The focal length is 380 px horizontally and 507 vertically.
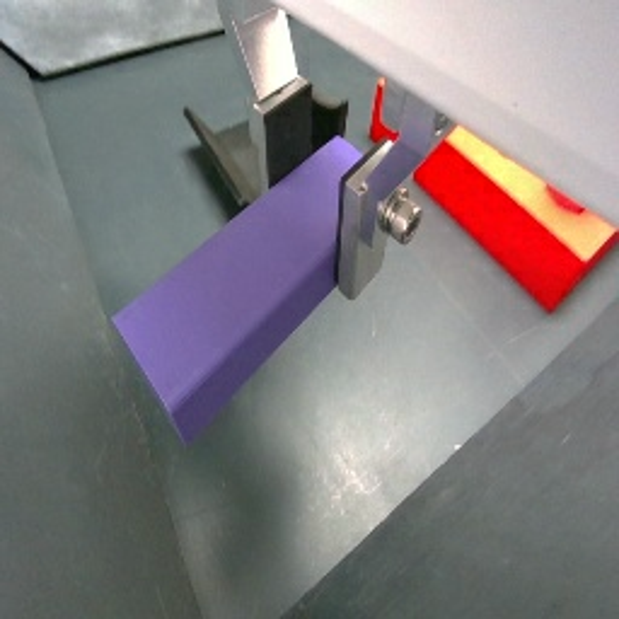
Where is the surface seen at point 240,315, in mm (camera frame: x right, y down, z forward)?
(-18, 1, 111)

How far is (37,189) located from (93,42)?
0.219 m

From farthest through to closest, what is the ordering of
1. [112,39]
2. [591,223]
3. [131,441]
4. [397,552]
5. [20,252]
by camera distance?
[112,39] > [591,223] > [20,252] > [131,441] > [397,552]

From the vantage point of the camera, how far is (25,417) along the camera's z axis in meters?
0.191

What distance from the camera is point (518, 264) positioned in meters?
0.326

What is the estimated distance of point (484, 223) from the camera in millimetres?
341

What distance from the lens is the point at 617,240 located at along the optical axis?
0.345 meters

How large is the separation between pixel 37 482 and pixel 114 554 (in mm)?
44

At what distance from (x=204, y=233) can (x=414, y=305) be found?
189 mm

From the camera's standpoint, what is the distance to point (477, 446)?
0.242 m

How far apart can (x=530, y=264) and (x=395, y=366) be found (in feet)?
0.464

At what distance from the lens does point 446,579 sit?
173 mm

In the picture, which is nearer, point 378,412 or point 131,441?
point 131,441

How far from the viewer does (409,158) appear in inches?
3.98

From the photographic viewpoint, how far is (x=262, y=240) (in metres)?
0.125

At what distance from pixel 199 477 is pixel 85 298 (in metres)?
0.132

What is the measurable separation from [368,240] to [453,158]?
269 millimetres

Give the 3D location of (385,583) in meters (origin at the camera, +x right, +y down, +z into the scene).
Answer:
(0.041, 0.102, 0.185)

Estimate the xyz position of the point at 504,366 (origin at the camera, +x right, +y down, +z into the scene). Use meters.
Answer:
(0.156, 0.033, 0.291)

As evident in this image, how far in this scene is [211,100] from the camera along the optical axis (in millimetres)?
441

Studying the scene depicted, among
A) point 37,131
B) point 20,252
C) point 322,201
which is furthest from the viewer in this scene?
point 37,131

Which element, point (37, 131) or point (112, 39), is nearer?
point (37, 131)

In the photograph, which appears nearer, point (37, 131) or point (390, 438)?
point (390, 438)
